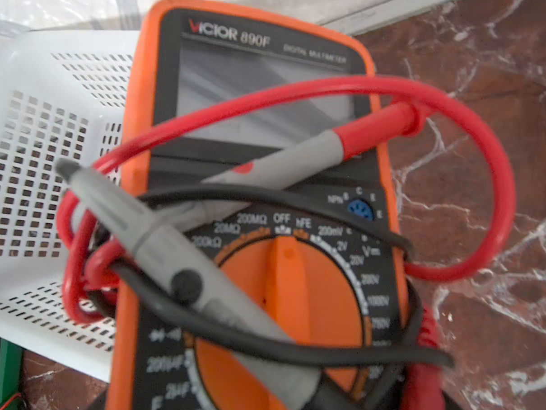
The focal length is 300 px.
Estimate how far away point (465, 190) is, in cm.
28.3
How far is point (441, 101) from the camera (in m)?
0.08
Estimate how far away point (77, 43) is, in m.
0.29
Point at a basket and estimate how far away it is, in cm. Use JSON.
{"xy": [53, 100], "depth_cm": 32.8}
